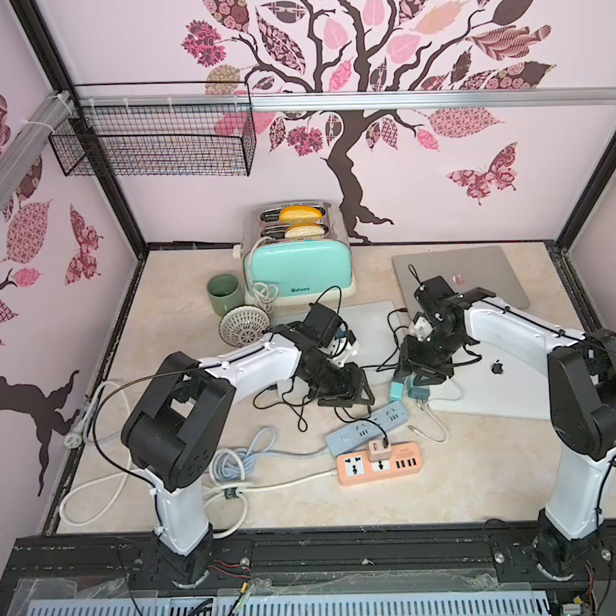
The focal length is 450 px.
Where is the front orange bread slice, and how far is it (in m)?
(297, 231), 0.998 m
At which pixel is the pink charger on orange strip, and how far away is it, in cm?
(376, 452), 80.6 cm
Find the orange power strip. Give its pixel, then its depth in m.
(405, 459), 0.837 m
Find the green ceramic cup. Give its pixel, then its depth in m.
(225, 293), 1.074 m
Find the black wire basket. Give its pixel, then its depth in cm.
(205, 125), 95.2 cm
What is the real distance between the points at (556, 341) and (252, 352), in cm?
39.1
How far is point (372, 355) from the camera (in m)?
1.00
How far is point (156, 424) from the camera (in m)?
0.50
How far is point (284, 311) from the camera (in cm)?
107.9
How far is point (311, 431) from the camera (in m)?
0.91
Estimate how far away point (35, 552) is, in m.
0.78
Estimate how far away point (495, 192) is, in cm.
115.9
